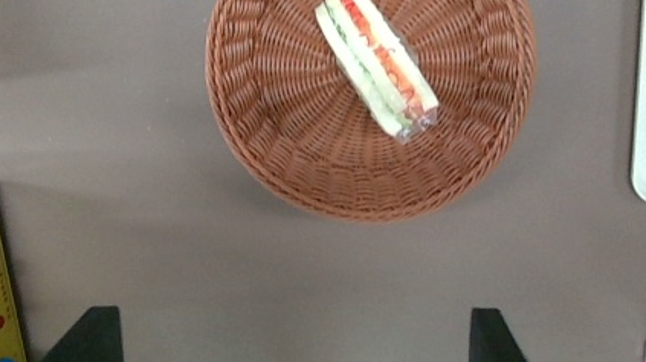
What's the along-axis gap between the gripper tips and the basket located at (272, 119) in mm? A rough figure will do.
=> 422
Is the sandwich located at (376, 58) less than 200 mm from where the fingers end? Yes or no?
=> No
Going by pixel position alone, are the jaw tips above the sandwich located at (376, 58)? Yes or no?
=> No
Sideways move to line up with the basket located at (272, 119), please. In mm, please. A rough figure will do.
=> left by 56
